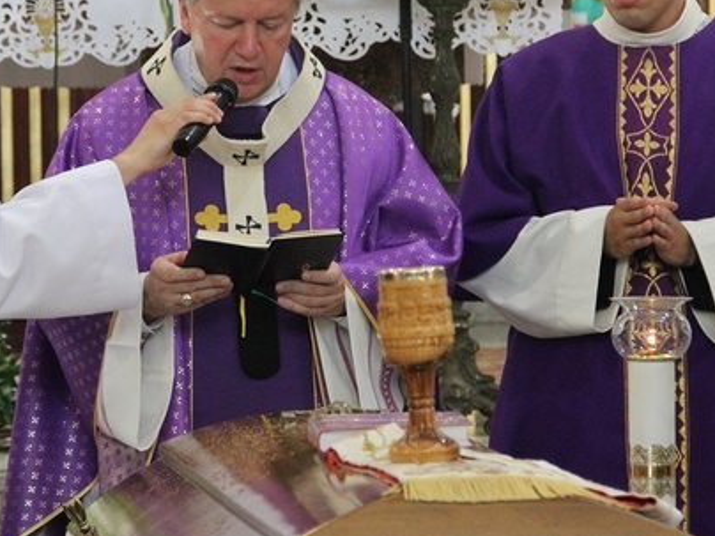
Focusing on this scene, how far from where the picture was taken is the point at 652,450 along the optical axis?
4.58m

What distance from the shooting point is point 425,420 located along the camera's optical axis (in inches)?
173

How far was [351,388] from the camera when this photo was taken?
257 inches

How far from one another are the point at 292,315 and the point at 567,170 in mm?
592

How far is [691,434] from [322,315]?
0.72 metres

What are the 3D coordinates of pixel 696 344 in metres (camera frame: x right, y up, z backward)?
(0.60, -0.13, -6.55)

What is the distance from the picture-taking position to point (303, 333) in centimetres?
656

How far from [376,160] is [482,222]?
0.74ft

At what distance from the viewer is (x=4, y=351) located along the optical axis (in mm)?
10561

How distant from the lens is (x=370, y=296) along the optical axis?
20.7ft

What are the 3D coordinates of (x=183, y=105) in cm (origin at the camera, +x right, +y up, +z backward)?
(-29, 27, -607)

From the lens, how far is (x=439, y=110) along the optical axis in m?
9.40

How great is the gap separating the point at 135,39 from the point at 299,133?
3199 mm

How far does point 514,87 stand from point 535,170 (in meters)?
0.19

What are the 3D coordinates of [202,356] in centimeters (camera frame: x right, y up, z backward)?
(-28, -16, -656)

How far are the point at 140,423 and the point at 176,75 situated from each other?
672 mm

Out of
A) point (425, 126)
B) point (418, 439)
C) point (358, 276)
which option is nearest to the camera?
point (418, 439)

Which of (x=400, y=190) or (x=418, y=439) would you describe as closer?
(x=418, y=439)

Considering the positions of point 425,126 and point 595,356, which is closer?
point 595,356

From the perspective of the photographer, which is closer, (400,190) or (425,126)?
(400,190)

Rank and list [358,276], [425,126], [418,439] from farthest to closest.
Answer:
[425,126] → [358,276] → [418,439]

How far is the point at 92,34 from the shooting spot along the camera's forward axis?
391 inches

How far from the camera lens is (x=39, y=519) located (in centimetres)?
660
